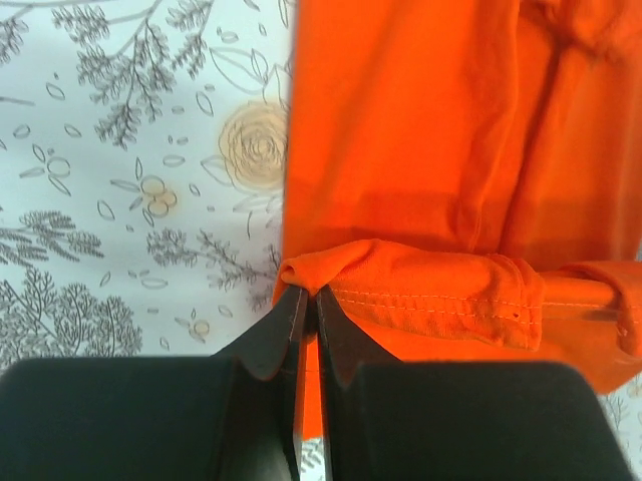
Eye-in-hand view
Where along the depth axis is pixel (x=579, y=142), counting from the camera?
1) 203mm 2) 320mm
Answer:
1)
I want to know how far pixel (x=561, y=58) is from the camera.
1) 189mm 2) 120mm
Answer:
1)
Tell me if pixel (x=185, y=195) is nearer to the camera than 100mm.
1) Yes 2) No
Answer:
2)
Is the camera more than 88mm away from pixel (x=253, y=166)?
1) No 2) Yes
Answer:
2)
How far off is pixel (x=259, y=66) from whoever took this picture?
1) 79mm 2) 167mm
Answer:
2)
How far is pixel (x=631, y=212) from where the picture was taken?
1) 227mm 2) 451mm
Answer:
1)
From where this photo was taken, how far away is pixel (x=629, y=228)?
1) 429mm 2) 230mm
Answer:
2)
